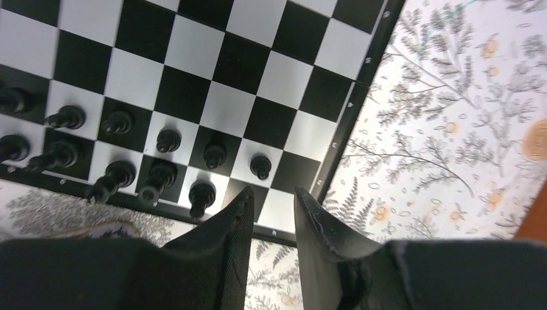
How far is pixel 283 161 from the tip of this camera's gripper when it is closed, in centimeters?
6.5

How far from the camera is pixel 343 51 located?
194 millimetres

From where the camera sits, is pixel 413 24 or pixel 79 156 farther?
pixel 413 24

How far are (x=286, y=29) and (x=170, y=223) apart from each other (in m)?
0.176

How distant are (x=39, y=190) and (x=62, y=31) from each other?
0.398 ft

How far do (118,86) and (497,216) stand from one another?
0.353m

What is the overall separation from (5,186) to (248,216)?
0.707ft

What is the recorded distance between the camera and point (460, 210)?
0.267 m

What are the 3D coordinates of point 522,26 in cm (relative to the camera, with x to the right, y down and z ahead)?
(19.9, -10.6, 22.3)

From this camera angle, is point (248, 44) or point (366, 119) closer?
point (248, 44)

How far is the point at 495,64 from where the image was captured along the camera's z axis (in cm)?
22.9

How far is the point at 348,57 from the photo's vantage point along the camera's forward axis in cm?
19.6

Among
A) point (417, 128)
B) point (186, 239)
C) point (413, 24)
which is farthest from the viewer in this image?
point (417, 128)

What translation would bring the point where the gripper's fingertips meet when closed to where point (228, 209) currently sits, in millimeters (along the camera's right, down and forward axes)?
(-17, 1, -43)

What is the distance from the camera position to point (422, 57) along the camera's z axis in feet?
0.719

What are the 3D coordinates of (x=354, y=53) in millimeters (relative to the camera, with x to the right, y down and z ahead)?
(55, -73, 196)

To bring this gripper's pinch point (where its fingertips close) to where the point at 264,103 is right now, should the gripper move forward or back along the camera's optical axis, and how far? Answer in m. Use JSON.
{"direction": "forward", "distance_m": 0.048}

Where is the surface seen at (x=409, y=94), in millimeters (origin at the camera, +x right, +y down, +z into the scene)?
(109, -52, 227)

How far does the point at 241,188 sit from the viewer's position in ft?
0.701

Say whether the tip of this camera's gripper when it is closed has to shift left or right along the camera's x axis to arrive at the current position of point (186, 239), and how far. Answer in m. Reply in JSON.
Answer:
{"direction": "left", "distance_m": 0.024}

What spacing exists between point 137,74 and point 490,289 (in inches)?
7.91

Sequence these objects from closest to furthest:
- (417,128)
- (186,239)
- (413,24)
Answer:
(186,239) → (413,24) → (417,128)

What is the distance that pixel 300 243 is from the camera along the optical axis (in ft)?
0.351

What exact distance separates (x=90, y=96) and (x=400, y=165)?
244 mm

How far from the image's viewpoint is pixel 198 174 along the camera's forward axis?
206 mm

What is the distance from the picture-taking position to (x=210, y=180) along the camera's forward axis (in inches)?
8.20
